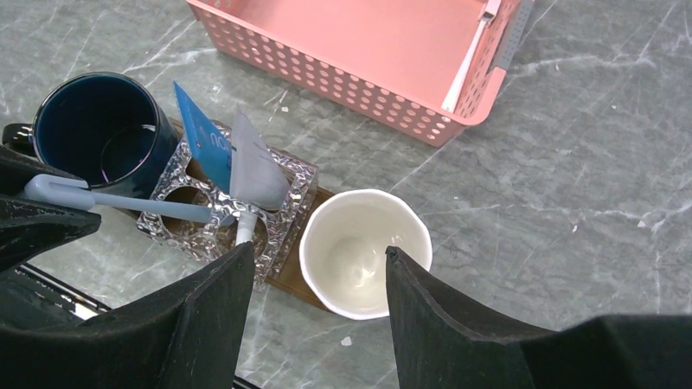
### How far left or right should I steer the arm to line up with the white mug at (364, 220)?
1: left: 2.7 cm
2: right: 2.7 cm
2

### Compute the distance between the fingertips and the pink perforated plastic basket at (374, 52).
1: 33.2 cm
2: 11.7 cm
3: 19.7 cm
4: 55.8 cm
1

### Can you tell how far the white mug is from the camera?
1: 11.5 cm
2: 25.4 cm
3: 37.8 cm
4: 17.1 cm
2

